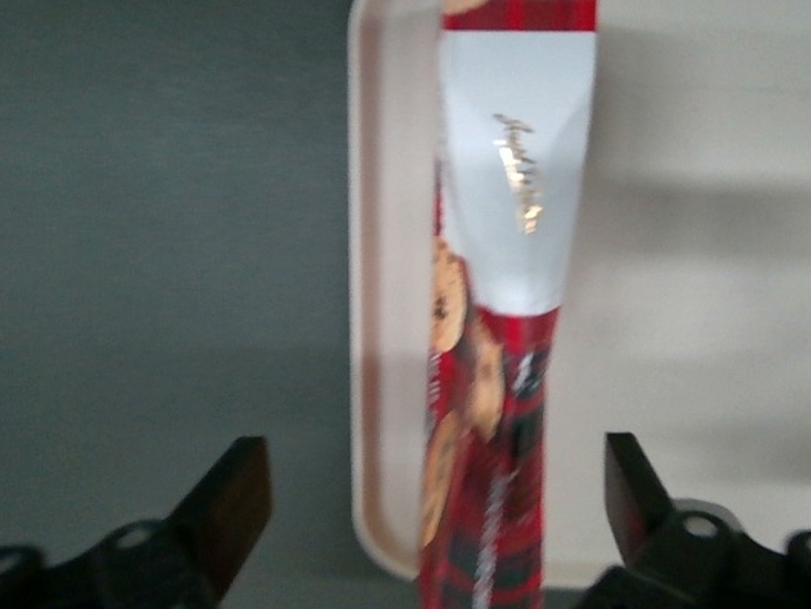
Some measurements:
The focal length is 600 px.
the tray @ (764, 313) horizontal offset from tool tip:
Right by 13.4 cm.
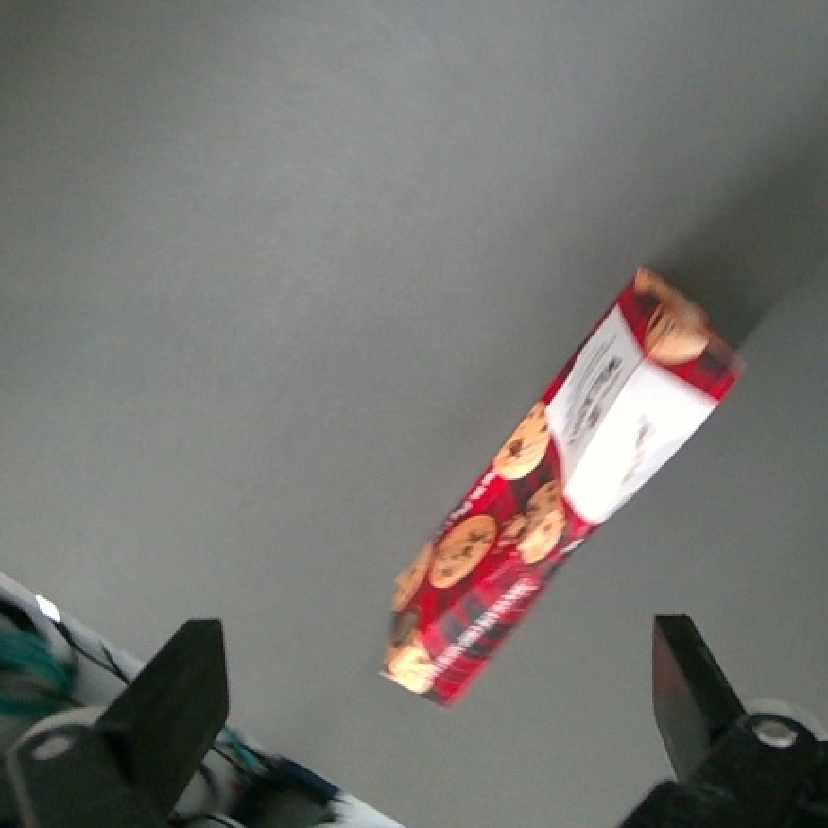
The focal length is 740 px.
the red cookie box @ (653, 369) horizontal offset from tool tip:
Right by 7.9 cm.
